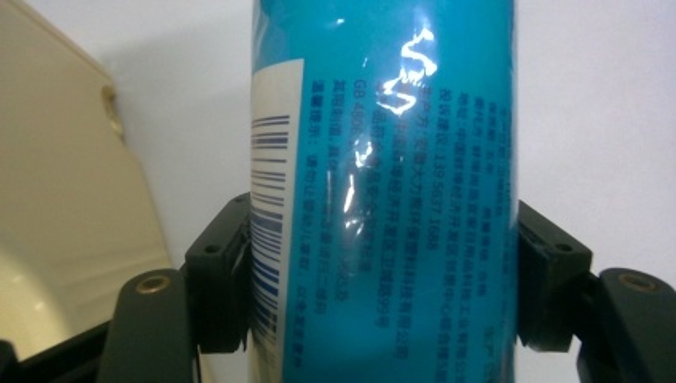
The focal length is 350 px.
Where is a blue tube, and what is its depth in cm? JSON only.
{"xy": [383, 200], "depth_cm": 6.0}
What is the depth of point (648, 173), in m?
0.294
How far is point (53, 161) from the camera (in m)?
0.143
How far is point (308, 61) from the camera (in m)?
0.063
